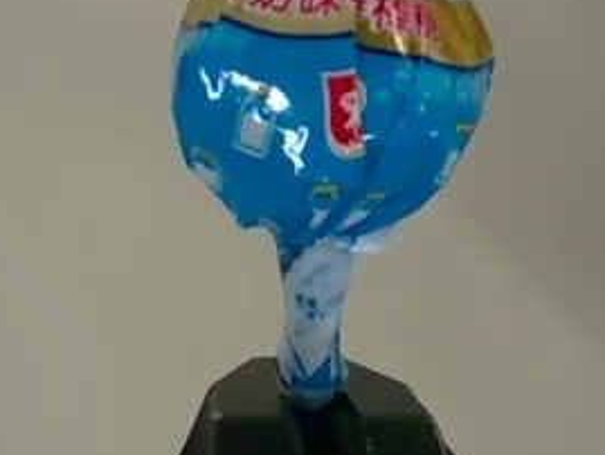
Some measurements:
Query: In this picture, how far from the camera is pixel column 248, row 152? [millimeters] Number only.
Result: 83
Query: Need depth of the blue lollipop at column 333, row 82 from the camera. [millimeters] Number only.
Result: 82
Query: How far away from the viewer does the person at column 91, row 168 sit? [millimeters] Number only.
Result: not in this picture
